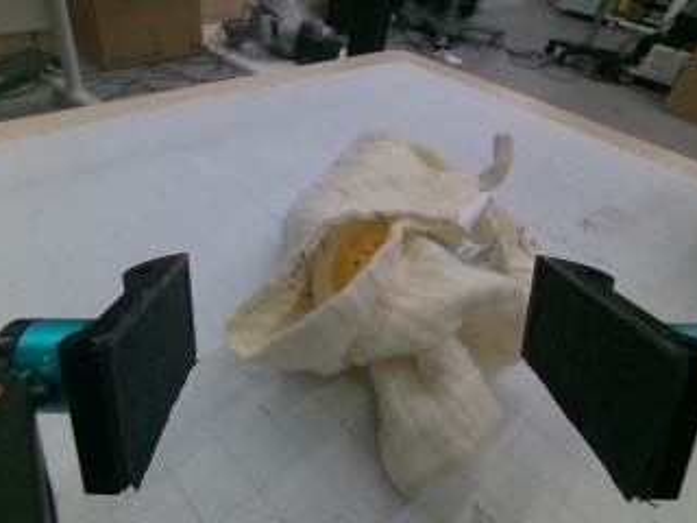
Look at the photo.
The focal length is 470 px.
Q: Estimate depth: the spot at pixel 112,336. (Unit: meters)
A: I'd estimate 0.066m.
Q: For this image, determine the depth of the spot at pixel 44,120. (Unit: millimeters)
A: Estimated at 334mm.
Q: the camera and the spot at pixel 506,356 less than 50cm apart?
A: Yes.
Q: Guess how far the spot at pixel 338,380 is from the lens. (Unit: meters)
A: Estimated at 0.194m.
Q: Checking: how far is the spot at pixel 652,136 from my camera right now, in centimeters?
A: 236.7cm from the camera.
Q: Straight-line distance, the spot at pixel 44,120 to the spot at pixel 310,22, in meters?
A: The distance is about 2.262m.
